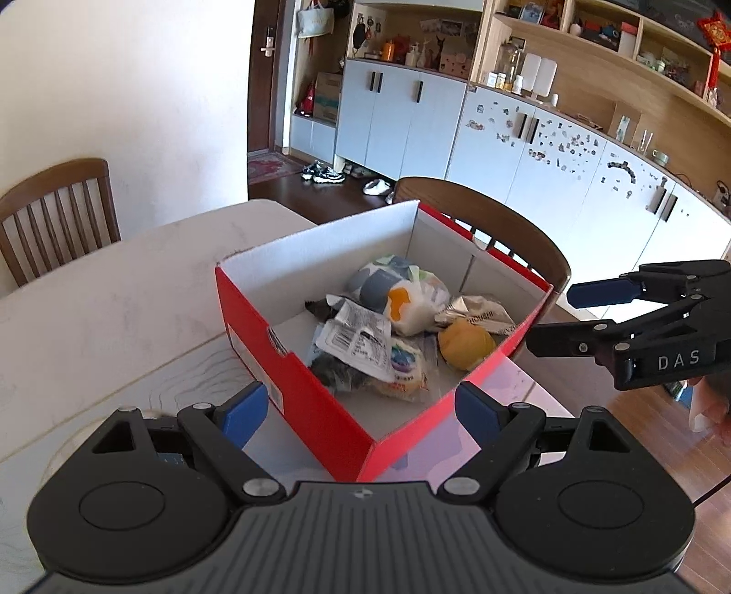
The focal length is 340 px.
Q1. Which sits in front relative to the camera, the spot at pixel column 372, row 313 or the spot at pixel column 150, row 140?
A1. spot at pixel column 372, row 313

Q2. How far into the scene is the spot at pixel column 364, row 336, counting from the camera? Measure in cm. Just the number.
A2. 29.0

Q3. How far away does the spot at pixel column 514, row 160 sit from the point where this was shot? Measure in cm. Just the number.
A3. 162.6

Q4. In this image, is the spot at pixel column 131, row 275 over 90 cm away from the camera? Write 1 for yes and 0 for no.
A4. 0

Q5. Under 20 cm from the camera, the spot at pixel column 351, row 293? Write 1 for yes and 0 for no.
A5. 0

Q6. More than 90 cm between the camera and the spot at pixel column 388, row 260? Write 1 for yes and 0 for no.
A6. 0

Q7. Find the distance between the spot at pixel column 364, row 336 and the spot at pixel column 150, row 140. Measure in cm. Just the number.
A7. 110.4

